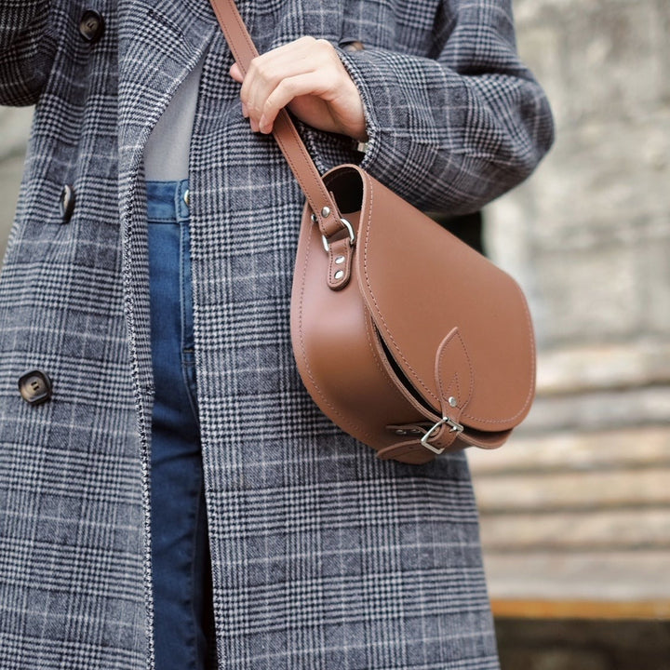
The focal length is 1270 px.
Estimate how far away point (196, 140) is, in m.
0.984
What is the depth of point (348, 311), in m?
0.887
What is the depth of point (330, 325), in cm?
89.0
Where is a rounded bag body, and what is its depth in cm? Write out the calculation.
Location: (408, 329)
Edges: (325, 176), (492, 447)
Size in the image = sqrt((492 - 325)^2 + (447 - 176)^2) = 318 px
Physical size: about 23.0 cm
Depth = focal length * physical size / size in the image = 1270 * 23.0 / 318 = 91.9 cm
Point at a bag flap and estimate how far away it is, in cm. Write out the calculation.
Location: (438, 305)
Edges: (341, 167), (522, 419)
Size in the image = sqrt((522 - 341)^2 + (419 - 167)^2) = 310 px
Physical size: about 23.0 cm
Depth = focal length * physical size / size in the image = 1270 * 23.0 / 310 = 94.2 cm
